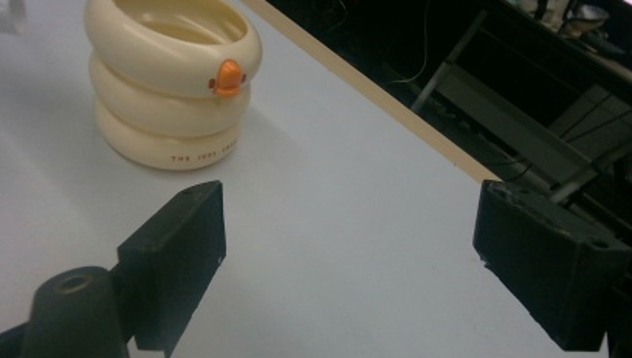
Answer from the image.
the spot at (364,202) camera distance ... 30.0 cm
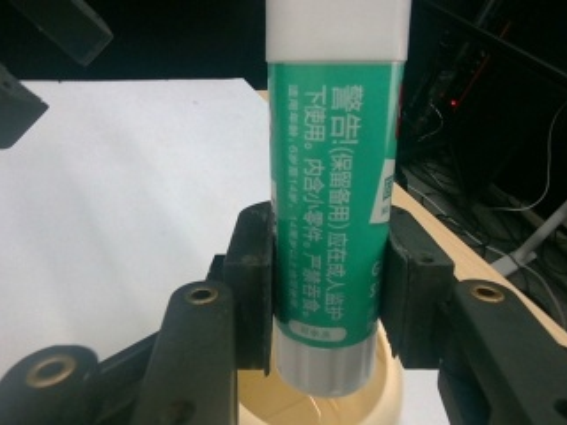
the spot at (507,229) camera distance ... 160.3 cm
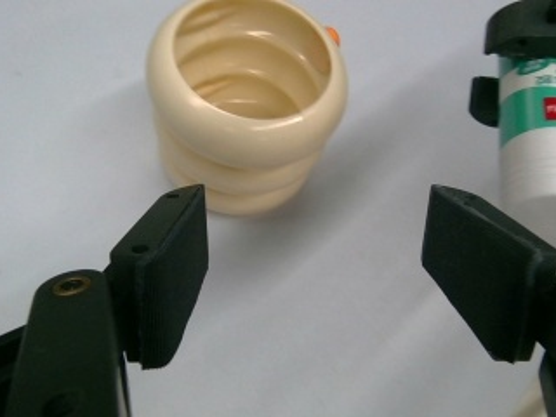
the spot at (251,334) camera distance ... 23.0 cm
